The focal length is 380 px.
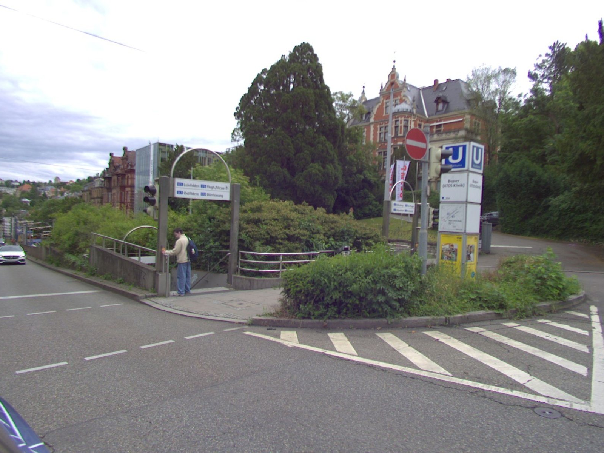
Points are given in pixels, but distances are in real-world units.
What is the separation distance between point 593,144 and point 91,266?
2405 centimetres

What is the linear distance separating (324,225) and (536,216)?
85.1 ft

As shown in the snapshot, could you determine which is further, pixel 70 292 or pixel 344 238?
pixel 344 238

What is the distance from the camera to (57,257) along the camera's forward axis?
2425 cm

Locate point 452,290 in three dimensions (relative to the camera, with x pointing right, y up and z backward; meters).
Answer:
(2.90, -1.20, -7.28)

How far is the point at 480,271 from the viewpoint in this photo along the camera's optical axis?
737 centimetres

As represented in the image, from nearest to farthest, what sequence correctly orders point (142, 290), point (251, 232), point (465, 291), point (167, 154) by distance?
point (465, 291) < point (142, 290) < point (251, 232) < point (167, 154)

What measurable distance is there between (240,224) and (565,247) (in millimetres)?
24781

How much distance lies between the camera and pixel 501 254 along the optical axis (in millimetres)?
13006

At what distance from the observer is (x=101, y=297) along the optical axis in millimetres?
10338

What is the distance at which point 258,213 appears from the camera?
1313 centimetres

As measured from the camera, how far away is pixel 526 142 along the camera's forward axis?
45398mm

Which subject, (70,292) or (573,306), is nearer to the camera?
(573,306)

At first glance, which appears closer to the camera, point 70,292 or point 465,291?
point 465,291

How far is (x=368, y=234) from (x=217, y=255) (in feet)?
18.5

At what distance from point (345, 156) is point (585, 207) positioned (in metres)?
24.9

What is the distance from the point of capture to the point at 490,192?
39045mm

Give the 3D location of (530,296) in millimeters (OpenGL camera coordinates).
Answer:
(4382, -1304, -7227)

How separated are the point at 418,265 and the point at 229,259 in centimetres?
633

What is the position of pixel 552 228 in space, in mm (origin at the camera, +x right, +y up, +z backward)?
(20315, -146, -30469)

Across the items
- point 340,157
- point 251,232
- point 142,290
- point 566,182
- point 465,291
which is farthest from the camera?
point 340,157

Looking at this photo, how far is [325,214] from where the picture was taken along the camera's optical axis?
14.5 metres

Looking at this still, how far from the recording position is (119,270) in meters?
12.6
